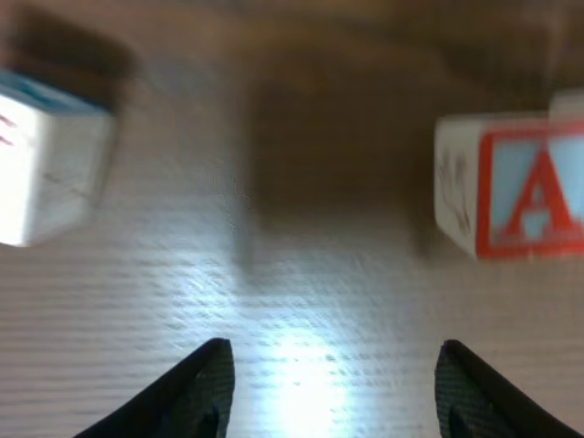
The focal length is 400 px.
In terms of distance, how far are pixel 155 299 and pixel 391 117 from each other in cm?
8.7

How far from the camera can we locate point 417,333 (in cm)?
12.2

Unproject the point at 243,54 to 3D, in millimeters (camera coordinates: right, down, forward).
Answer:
(-12, -43, 104)

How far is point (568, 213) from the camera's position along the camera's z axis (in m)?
0.077

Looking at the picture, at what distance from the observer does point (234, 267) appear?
119 mm

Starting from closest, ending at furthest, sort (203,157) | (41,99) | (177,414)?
(177,414) < (41,99) < (203,157)

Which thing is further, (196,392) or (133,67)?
(133,67)

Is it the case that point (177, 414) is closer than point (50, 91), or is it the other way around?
point (177, 414)

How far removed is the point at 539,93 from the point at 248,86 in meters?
0.079

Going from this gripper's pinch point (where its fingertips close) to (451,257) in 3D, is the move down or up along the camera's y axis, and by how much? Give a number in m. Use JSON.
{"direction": "up", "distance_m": 0.022}

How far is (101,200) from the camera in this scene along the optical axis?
11.6 centimetres

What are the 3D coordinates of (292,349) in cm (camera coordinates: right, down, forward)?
(0.1, 4.1, 12.5)

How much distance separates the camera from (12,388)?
0.436ft

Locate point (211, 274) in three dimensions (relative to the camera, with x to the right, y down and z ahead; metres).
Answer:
(-0.023, 0.016, 0.120)

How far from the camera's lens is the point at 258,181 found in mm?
112

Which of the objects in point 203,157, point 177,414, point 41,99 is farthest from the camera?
point 203,157

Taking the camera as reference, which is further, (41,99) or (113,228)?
(113,228)

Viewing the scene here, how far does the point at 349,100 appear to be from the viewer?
10.5 cm

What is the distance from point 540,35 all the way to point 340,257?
0.081m

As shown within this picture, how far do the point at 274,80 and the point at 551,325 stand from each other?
0.375ft

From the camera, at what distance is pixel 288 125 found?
0.354 ft

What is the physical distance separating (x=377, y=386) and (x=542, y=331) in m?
0.056

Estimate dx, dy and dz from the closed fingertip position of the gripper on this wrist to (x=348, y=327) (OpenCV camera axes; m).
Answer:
(0.009, 0.000, 0.028)

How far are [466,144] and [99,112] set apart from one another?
0.088 m

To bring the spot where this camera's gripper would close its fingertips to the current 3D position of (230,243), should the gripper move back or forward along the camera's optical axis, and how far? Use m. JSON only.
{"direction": "forward", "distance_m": 0.023}

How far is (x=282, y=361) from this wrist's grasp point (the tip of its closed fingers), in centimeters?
3.6

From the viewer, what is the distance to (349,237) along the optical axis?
115mm
